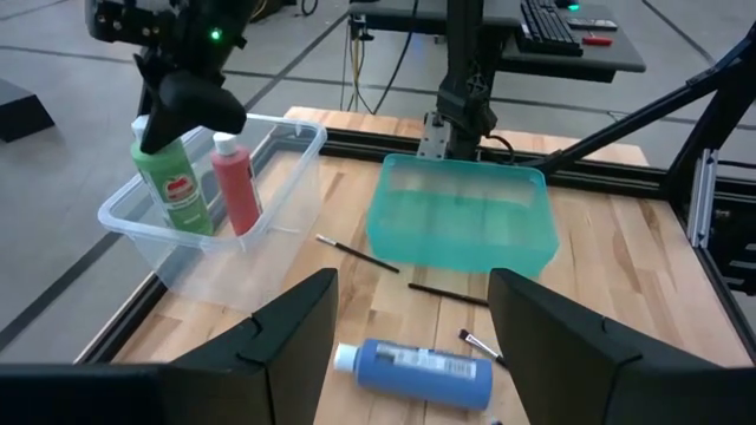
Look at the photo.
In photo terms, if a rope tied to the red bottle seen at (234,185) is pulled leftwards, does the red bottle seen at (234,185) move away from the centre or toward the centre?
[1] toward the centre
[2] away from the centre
[2] away from the centre
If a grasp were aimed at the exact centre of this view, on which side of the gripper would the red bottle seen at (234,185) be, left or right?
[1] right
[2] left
[2] left
